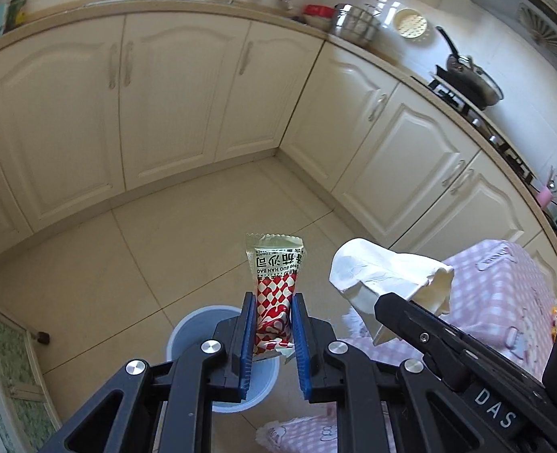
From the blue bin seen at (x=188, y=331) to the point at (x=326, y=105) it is 107.7cm.
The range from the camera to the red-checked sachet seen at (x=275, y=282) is 12.4cm.
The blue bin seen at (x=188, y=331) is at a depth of 52.3cm.
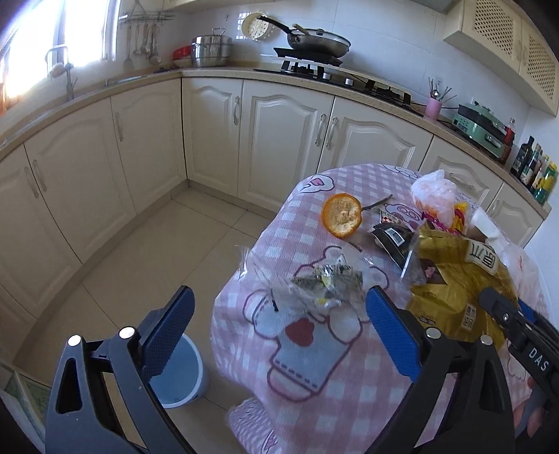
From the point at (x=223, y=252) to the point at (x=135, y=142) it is 71.5cm.
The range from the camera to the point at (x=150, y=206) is 111.0cm.
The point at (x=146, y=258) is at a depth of 93.5cm.
